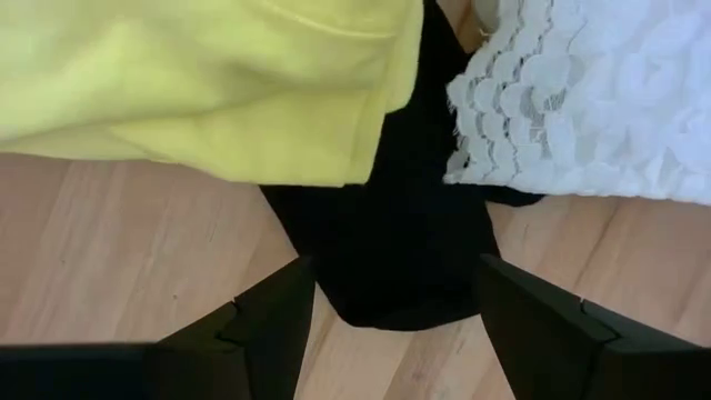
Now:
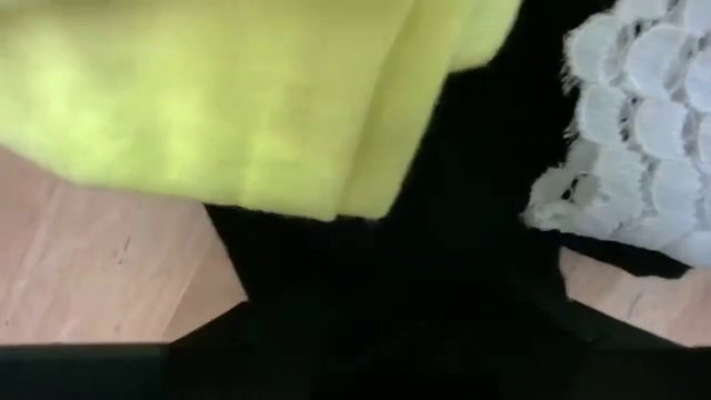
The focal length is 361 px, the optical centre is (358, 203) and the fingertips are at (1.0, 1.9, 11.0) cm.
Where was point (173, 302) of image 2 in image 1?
[247, 259]
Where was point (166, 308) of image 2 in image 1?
[240, 262]
